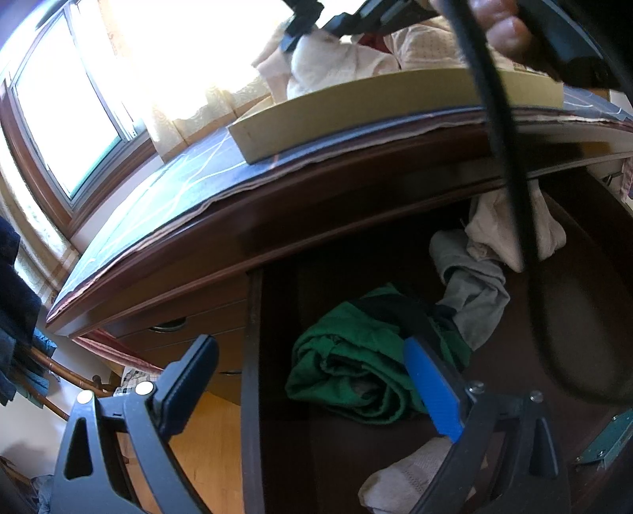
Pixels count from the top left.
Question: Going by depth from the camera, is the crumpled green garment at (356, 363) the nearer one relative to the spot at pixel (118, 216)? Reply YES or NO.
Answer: YES.

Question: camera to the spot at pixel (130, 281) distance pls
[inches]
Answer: 6.0 inches.

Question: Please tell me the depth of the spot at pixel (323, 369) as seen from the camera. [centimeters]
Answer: 14.5 centimeters.

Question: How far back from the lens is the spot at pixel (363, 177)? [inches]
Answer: 4.7 inches.

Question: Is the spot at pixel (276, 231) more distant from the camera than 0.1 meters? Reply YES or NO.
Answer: YES.

